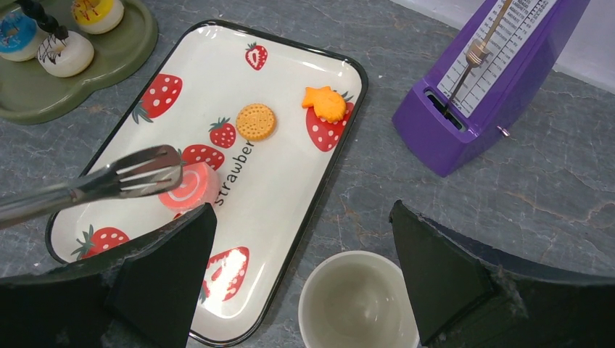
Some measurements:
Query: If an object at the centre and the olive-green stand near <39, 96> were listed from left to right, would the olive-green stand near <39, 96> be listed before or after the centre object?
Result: before
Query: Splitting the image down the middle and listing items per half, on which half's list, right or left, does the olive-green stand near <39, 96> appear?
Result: left
